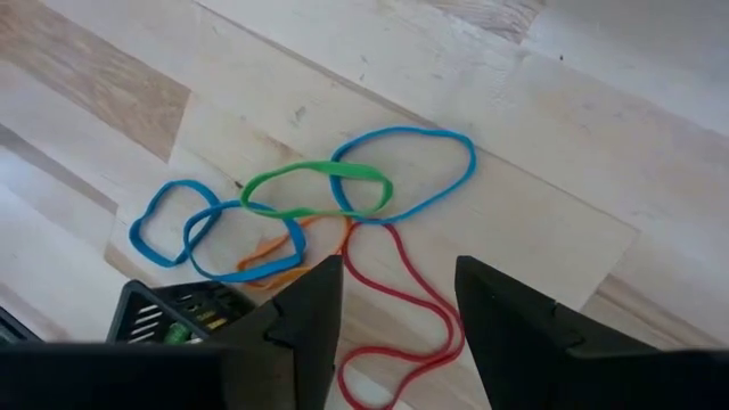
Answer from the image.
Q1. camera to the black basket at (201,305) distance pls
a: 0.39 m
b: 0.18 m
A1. b

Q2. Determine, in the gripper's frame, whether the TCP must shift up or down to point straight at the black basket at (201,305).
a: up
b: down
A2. b

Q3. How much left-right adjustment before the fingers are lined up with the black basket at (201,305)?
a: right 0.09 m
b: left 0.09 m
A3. b

